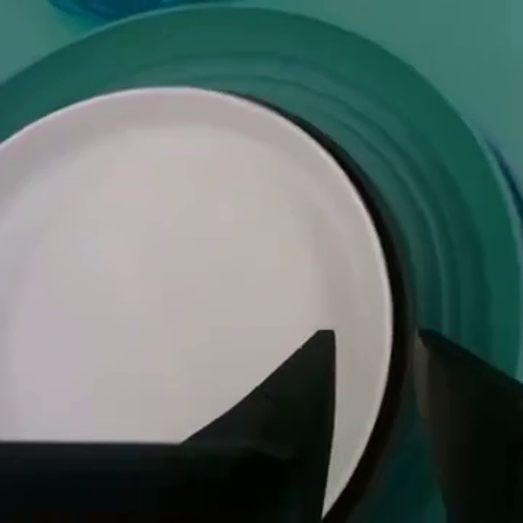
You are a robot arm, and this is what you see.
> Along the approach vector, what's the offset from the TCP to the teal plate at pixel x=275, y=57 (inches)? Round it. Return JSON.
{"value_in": 4}
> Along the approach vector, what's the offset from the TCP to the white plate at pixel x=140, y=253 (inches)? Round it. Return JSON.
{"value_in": 3}
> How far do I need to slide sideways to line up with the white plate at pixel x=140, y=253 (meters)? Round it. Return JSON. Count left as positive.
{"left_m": 0.08}
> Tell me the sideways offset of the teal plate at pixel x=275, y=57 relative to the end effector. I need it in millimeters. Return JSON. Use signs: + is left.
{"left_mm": 32}
